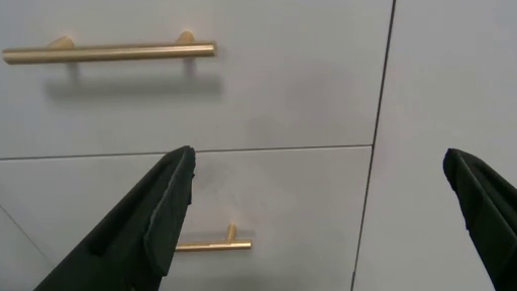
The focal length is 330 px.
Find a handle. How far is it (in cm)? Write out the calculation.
Location: (60, 53)
Opposite edges: (2, 52), (215, 43)
Span in pixels = sqrt((215 - 2)^2 + (52 - 43)^2) = 213 px
Physical span ≈ 14.9 cm
Depth = focal length * physical span / span in pixels = 330 * 14.9 / 213 = 23.1 cm
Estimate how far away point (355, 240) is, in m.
0.480
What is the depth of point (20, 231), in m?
0.401
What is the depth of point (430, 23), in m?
0.272
